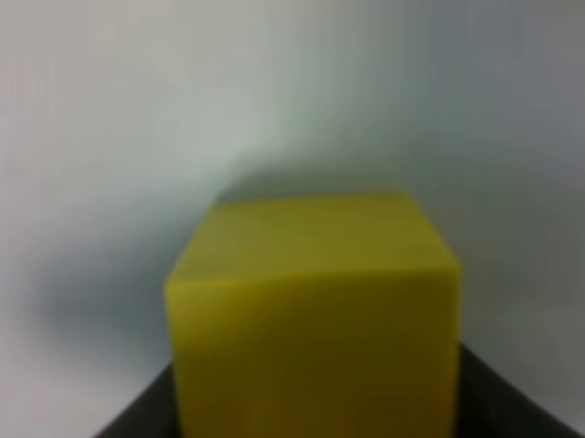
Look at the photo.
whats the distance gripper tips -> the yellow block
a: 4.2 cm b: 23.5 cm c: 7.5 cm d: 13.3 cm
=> a
